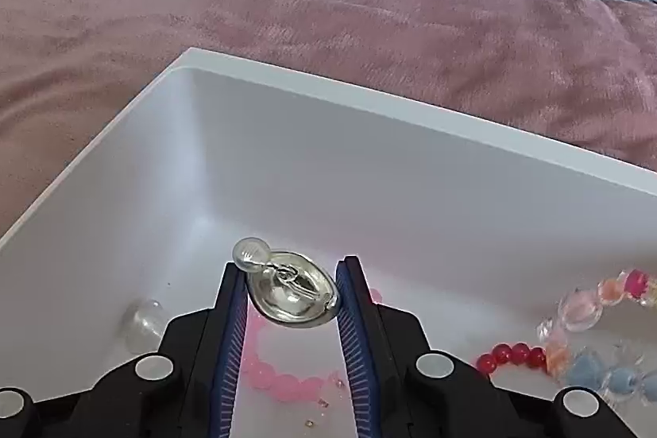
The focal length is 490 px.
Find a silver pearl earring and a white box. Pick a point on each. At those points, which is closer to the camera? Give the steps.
Silver pearl earring: at (291, 297), depth ≈ 11.3 cm
White box: at (502, 162), depth ≈ 16.8 cm
Comparison: 11.3 < 16.8
Closer: silver pearl earring
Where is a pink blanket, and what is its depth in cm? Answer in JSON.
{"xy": [200, 19], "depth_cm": 38.6}
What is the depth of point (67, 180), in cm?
15.5
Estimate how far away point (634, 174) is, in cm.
15.3
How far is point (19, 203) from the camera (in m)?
0.248
